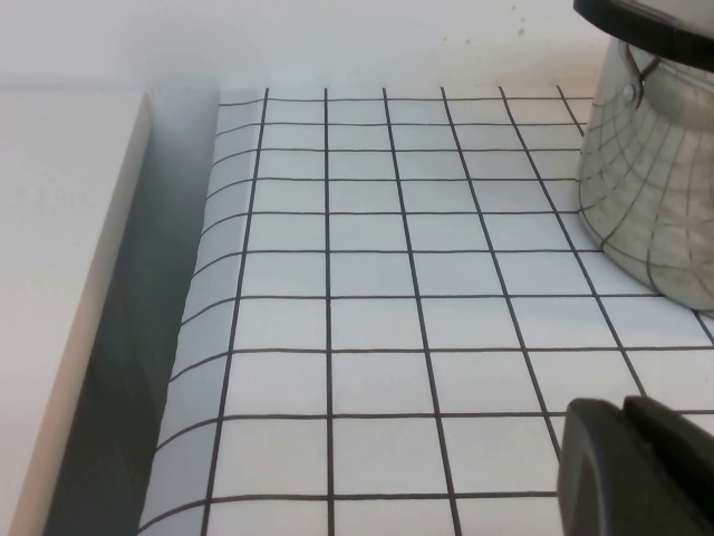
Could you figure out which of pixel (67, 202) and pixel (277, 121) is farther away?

Pixel (277, 121) is further away.

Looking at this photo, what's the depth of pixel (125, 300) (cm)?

I'd estimate 74.0 centimetres.

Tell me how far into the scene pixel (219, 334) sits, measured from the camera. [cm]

Roughly 35.7 centimetres from the viewpoint.

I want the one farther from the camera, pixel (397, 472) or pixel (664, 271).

Pixel (664, 271), by depth.

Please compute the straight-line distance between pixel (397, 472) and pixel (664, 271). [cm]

Straight line: 18.8 centimetres.

